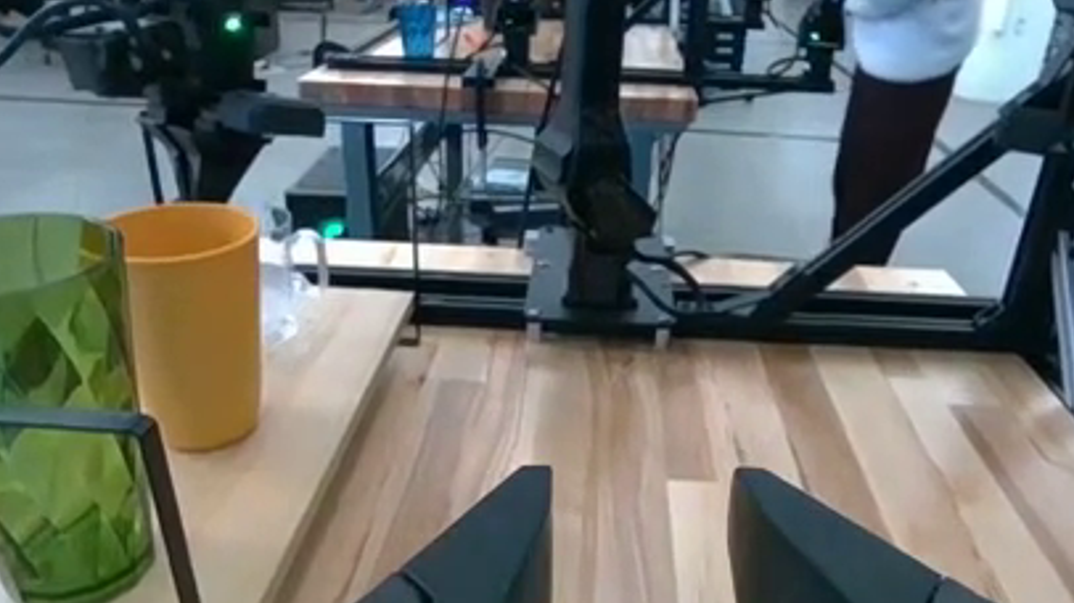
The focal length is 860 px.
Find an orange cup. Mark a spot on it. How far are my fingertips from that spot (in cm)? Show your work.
Where the fingertips would meet: pixel (657, 511), depth ≈ 11.0 cm
Orange cup: pixel (181, 390), depth ≈ 45.5 cm
Ahead = object depth − fingertip depth = 45.5 − 11.0 = 34.5 cm
Right of the fingertips ≈ -22.2 cm
Down from the fingertips ≈ -0.4 cm
Total distance = √(ahead² + right² + down²) = √(34.5² + (-22.2)² + (-0.4)²) = 41.0 cm
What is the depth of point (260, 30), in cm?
53.6
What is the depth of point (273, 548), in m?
0.42
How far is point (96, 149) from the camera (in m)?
3.92
